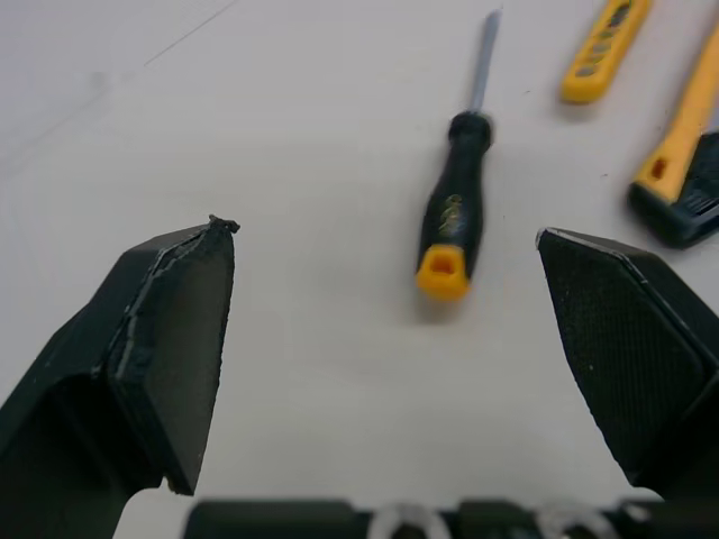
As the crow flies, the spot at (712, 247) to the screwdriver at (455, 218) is 0.088 m.
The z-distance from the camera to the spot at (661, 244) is 0.150 m.
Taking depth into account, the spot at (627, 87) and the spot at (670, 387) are 0.168 m apart.
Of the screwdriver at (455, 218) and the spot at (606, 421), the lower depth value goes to the spot at (606, 421).
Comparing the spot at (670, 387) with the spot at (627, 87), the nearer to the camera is the spot at (670, 387).
